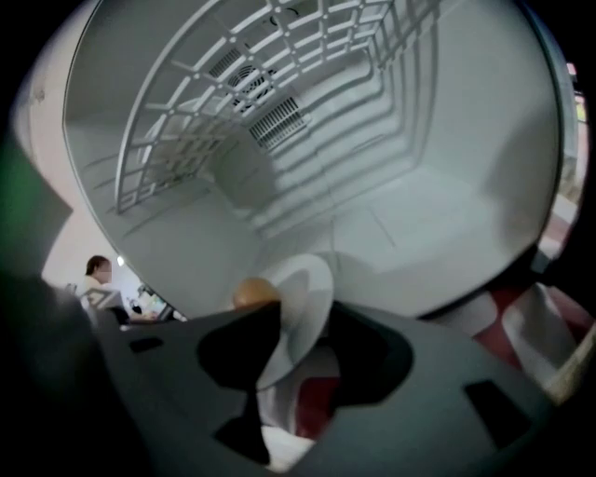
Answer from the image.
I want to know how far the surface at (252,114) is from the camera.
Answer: 16.4 centimeters
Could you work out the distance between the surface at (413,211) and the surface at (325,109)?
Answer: 18.7 centimeters
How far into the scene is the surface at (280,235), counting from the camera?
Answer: 28.0 centimeters
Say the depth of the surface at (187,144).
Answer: 12.3 centimeters
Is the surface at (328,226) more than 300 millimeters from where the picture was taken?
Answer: No
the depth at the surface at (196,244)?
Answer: 17.9 centimeters
